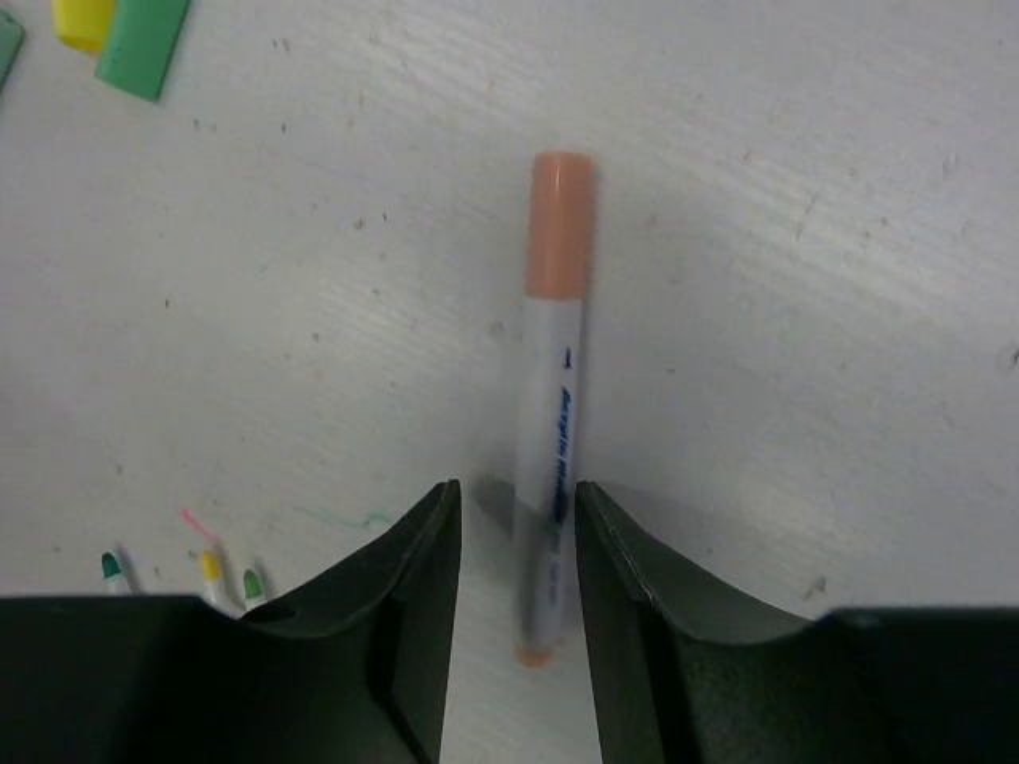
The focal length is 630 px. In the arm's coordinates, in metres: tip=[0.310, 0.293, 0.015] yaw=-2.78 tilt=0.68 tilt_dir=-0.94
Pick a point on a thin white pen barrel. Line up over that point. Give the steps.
Thin white pen barrel: pixel (543, 486)
Where the gripper would land: (516, 467)
Error right in the image ≈ 0.006 m
Error up in the image ≈ -0.004 m
Image right, in the arm's axes = (cos(yaw), sin(yaw)) = (cos(-2.78), sin(-2.78)) = (-0.935, -0.354)
Image up, in the arm's axes = (-sin(yaw), cos(yaw)) = (0.354, -0.935)
Move = error right × image right + error up × image up = 0.006 × (-0.935, -0.354) + (-0.004) × (0.354, -0.935) = (-0.007, 0.002) m
New position = tip + move = (0.310, 0.293) + (-0.007, 0.002) = (0.303, 0.295) m
Length of the move = √((-0.007)² + 0.002²) = 0.007 m
Lined up before the move (within 0.02 m)? 0.007 < 0.02, so yes
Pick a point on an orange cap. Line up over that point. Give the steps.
Orange cap: pixel (564, 175)
Where the gripper would land: (516, 467)
Error right in the image ≈ 0.010 m
Error up in the image ≈ 0.066 m
Image right, in the arm's axes = (cos(yaw), sin(yaw)) = (cos(-2.78), sin(-2.78)) = (-0.935, -0.354)
Image up, in the arm's axes = (-sin(yaw), cos(yaw)) = (0.354, -0.935)
Move = error right × image right + error up × image up = 0.010 × (-0.935, -0.354) + 0.066 × (0.354, -0.935) = (0.014, -0.065) m
New position = tip + move = (0.310, 0.293) + (0.014, -0.065) = (0.324, 0.228) m
Length of the move = √(0.014² + (-0.065)²) = 0.066 m
Lined up before the move (within 0.02 m)? 0.066 ≥ 0.02, so no
